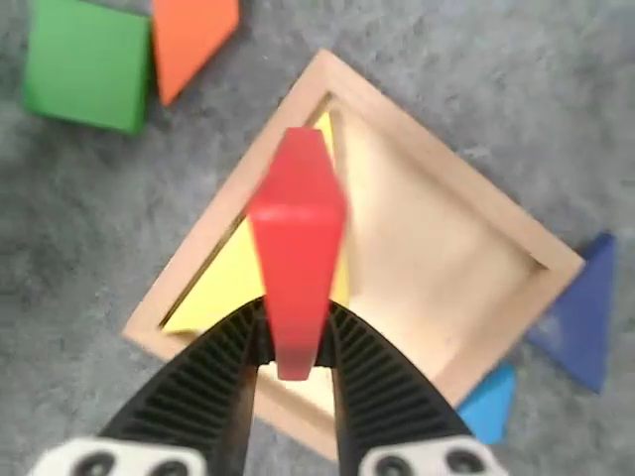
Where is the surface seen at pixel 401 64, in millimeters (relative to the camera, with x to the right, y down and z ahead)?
(31, -60, 160)

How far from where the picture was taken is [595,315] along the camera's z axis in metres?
0.180

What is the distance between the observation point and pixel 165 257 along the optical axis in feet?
0.568

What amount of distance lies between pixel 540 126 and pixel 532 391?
0.366ft

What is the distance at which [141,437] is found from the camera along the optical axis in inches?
3.07

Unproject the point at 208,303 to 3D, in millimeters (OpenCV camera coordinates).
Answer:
(-40, 27, 172)

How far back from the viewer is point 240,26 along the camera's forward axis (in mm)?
156

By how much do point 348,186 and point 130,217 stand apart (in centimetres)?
8.2

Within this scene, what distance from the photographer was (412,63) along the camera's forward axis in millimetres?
160

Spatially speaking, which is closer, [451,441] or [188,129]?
[451,441]

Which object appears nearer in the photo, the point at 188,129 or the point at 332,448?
the point at 188,129

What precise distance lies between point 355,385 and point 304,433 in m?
0.110

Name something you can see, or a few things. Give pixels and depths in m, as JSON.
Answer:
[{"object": "light blue triangle", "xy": [492, 405], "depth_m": 0.186}, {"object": "dark blue triangle", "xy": [576, 320], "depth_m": 0.181}, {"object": "square wooden tray", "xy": [465, 194], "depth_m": 0.164}, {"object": "yellow triangle", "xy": [214, 287], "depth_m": 0.170}]

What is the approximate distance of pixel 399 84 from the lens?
0.161 meters

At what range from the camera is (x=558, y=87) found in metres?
0.161

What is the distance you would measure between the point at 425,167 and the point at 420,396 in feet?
0.304

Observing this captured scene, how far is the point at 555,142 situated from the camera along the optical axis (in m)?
0.166

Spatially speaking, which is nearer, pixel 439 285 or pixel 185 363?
pixel 185 363
